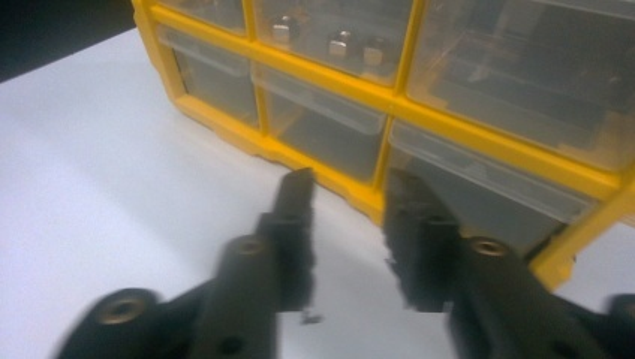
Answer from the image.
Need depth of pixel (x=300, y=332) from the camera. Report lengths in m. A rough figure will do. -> 0.23
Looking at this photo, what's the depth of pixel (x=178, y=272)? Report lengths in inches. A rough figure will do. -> 10
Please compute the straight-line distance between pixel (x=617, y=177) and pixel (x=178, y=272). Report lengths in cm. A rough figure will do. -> 28
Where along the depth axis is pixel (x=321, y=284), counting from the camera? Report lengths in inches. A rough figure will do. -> 10
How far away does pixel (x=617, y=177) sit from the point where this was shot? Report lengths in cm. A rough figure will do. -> 16
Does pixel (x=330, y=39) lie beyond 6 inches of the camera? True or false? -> True
